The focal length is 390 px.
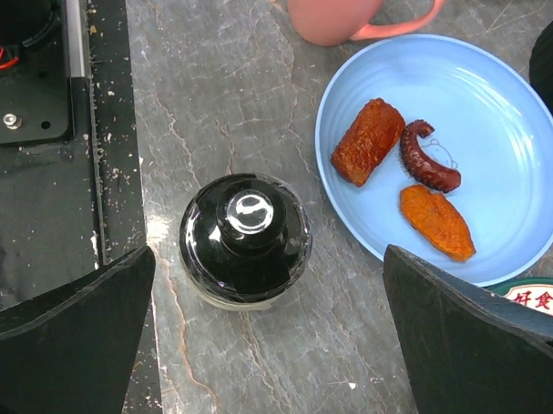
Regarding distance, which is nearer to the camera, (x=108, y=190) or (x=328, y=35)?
(x=108, y=190)

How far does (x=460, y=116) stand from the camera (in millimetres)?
324

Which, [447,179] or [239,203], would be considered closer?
[239,203]

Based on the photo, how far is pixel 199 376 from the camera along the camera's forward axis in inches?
9.89

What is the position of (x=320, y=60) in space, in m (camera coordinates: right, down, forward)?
(0.036, -0.121, 0.326)

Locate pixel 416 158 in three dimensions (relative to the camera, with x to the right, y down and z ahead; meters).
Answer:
(0.103, -0.036, 0.291)

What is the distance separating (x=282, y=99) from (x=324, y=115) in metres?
0.042

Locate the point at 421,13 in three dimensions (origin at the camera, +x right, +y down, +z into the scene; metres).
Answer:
(0.131, -0.176, 0.356)

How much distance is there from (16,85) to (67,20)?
0.223 feet

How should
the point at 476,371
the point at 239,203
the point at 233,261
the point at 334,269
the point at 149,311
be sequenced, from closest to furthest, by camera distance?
the point at 476,371 → the point at 239,203 → the point at 233,261 → the point at 149,311 → the point at 334,269

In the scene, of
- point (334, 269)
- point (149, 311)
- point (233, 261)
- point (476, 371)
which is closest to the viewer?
point (476, 371)

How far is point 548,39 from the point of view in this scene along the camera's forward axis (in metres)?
0.342

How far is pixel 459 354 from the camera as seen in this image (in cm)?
9.0

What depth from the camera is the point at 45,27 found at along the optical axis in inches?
10.97

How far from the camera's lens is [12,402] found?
68mm

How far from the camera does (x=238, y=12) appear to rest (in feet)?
1.073

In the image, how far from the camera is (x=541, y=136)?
0.312 meters

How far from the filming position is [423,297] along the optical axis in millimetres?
111

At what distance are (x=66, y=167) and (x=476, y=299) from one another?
0.267 metres

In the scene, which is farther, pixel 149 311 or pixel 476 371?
pixel 149 311

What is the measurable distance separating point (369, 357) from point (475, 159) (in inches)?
6.96

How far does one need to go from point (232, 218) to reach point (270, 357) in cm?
15.9

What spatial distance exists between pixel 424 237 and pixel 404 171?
0.052 metres
